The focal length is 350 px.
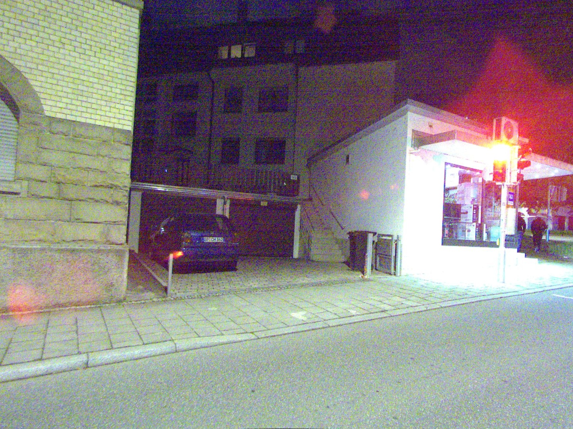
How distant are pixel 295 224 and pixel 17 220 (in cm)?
988

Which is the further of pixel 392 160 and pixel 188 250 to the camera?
pixel 392 160

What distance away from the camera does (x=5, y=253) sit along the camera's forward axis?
190 inches

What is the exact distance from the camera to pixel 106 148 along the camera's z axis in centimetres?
552

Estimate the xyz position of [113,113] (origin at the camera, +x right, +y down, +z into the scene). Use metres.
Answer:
(-2.73, -1.54, 5.58)

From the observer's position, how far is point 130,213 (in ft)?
38.7

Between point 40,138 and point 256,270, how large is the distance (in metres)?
5.15

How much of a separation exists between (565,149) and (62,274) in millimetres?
17827

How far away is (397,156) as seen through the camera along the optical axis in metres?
9.20

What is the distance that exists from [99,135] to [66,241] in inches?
63.9

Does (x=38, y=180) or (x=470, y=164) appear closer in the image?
(x=38, y=180)

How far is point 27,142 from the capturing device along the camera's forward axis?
16.4 ft

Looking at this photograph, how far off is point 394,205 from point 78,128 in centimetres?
719

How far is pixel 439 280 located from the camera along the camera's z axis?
8011mm

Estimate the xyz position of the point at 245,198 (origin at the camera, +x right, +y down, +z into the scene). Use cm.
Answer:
(-151, -56, 1295)

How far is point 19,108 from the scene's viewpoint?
16.3 feet

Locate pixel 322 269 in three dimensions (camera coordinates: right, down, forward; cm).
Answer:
(96, 139, 930)

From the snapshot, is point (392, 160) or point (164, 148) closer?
point (392, 160)

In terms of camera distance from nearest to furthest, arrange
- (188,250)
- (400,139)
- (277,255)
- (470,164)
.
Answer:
1. (188,250)
2. (400,139)
3. (470,164)
4. (277,255)

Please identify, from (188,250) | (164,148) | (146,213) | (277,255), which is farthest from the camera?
(164,148)

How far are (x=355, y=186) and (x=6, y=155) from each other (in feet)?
29.8

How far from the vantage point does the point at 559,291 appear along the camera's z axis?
7.70m

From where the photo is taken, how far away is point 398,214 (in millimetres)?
8997
